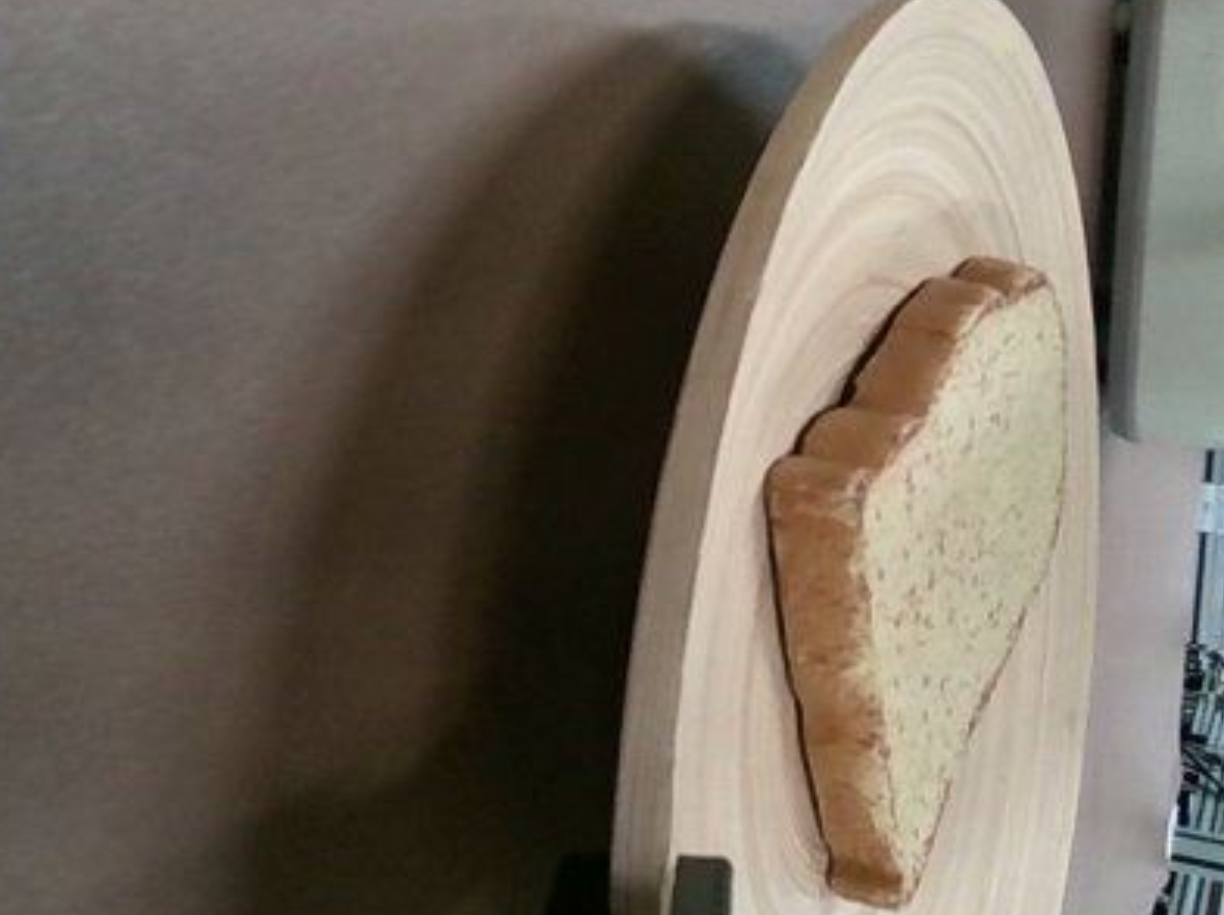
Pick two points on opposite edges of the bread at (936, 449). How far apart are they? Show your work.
Real size ≈ 12.6 cm
Edge pixels: (807, 766), (1012, 265)
Size in pixels = sqrt((1012 - 807)^2 + (766 - 265)^2) = 541 px
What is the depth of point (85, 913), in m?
0.13
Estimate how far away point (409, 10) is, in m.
0.16
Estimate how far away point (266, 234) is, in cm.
14.1
